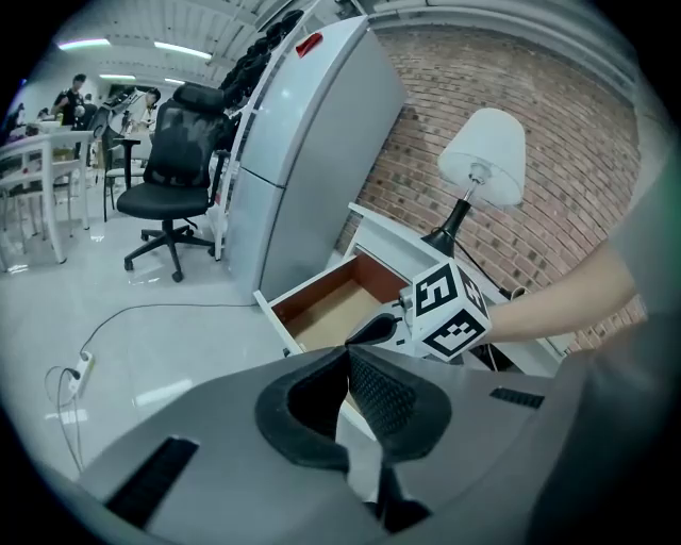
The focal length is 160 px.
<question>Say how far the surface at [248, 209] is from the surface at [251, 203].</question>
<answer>Best guess: 43 mm.</answer>
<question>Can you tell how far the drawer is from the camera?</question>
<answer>I'd say 432 mm.</answer>
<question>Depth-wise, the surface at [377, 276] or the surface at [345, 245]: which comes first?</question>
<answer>Pretty sure it's the surface at [377, 276].</answer>
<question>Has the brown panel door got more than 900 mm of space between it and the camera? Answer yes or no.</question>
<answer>This photo doesn't show any brown panel door.</answer>
